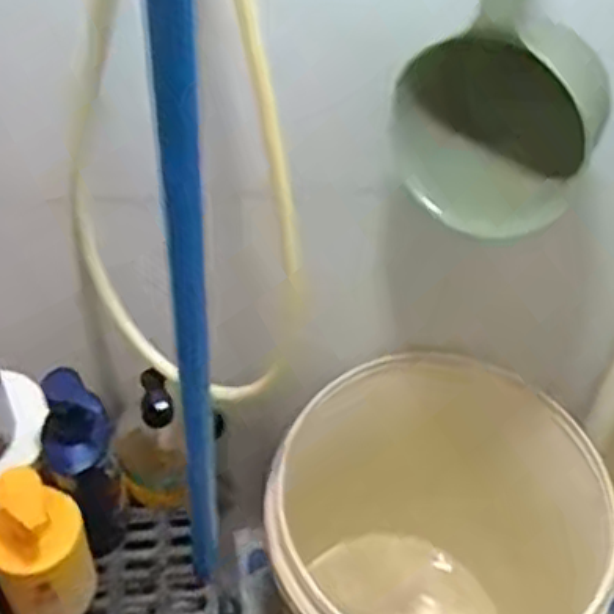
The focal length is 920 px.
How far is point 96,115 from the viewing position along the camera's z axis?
27.50 inches

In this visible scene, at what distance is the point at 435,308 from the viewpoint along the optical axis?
87.7 centimetres

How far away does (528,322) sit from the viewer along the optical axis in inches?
35.95

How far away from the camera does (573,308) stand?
91.0cm

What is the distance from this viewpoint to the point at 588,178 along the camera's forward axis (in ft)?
2.49

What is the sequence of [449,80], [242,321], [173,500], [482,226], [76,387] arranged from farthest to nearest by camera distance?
[173,500] > [242,321] > [76,387] > [482,226] > [449,80]

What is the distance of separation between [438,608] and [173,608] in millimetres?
372

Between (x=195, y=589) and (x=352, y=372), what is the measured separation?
244 millimetres

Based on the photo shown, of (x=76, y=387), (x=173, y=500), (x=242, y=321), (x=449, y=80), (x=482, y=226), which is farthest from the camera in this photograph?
(x=173, y=500)

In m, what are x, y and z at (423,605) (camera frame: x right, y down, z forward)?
(0.135, 0.345, 1.103)

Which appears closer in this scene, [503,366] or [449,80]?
[449,80]

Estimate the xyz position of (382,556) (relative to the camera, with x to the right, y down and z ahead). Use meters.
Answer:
(0.088, 0.291, 1.106)

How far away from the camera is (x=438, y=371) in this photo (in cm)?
93.6

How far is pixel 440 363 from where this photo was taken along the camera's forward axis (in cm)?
93.2

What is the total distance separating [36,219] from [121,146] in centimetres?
10.3

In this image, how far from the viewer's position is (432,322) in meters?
0.89

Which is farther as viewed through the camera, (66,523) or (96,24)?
(66,523)

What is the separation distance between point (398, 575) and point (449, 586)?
105 mm

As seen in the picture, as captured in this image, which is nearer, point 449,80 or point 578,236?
point 449,80

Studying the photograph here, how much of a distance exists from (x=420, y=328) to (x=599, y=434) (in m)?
0.27

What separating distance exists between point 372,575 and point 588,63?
2.251ft

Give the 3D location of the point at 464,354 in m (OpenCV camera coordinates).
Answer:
(0.157, 0.046, 0.930)

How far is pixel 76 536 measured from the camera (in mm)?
739
